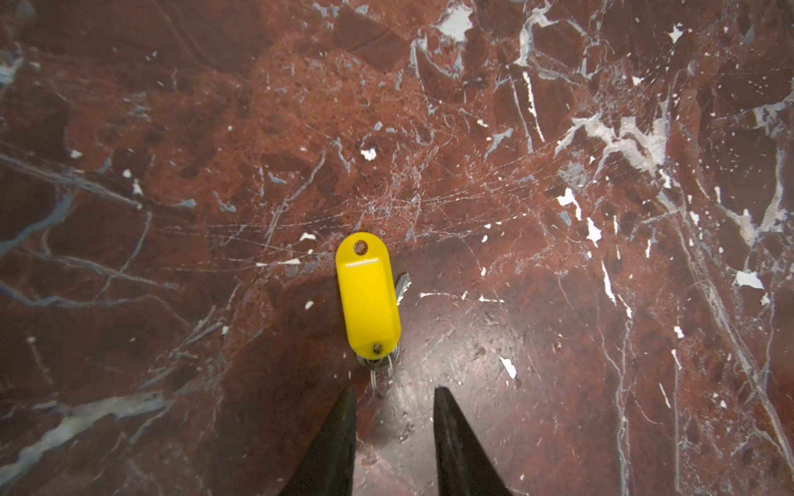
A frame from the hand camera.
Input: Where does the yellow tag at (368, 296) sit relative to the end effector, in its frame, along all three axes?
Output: 1.0cm to the left, then 2.0cm up, then 3.2cm forward.
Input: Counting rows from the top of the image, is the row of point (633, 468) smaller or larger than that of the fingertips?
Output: Larger.
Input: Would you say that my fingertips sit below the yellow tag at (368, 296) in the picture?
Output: Yes.
